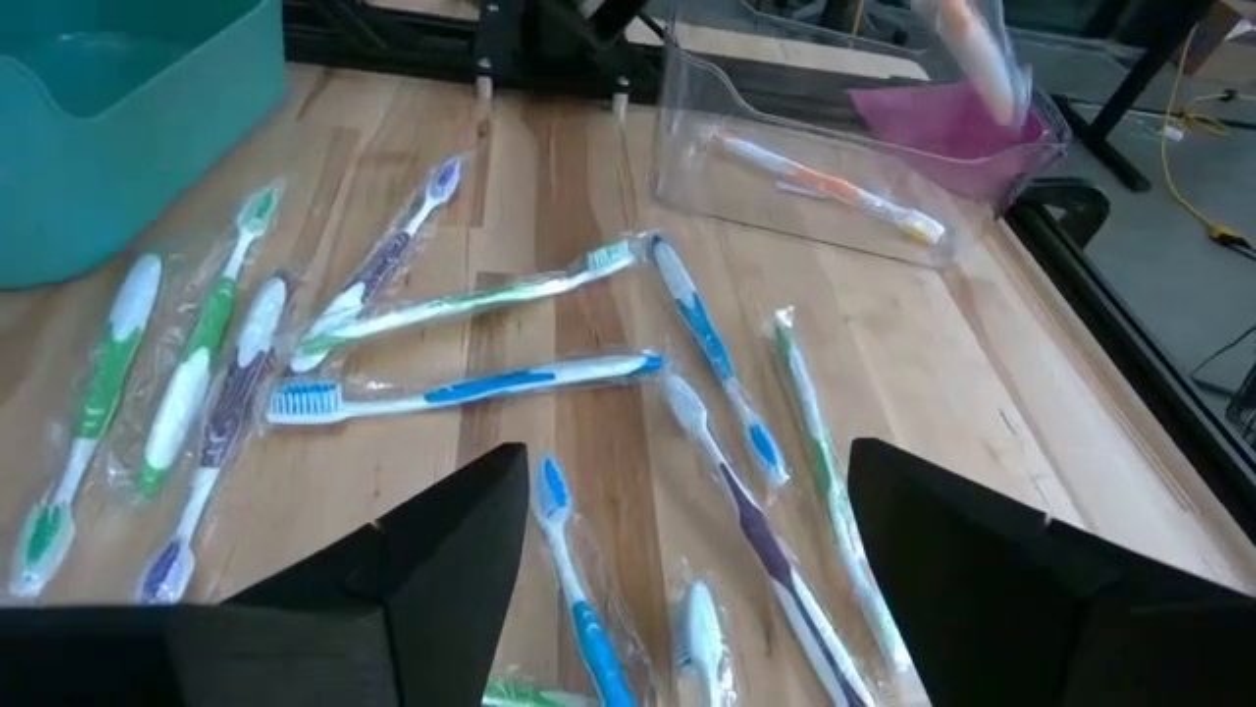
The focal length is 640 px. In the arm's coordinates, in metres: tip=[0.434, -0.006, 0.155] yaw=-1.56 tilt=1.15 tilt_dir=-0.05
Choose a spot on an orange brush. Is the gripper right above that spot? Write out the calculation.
Orange brush: pixel (844, 193)
Spot straight below the gripper: below the image
Offset right in the image ≈ 0.138 m
Offset up in the image ≈ 0.306 m
Image right, in the arm's axes = (cos(yaw), sin(yaw)) = (cos(-1.56), sin(-1.56)) = (0.011, -1.000)
Image up, in the arm's axes = (-sin(yaw), cos(yaw)) = (1.000, 0.011)
Move = offset right · image right + offset up · image up = 0.138 · (0.011, -1.000) + 0.306 · (1.000, 0.011) = (0.308, -0.135) m
Target = tip + move = (0.434, -0.006) + (0.308, -0.135) = (0.742, -0.141) m
Distance to move = √(0.308² + (-0.135)²) = 0.336 m
Lined up (within 0.02 m)? 0.336 ≥ 0.02, so no
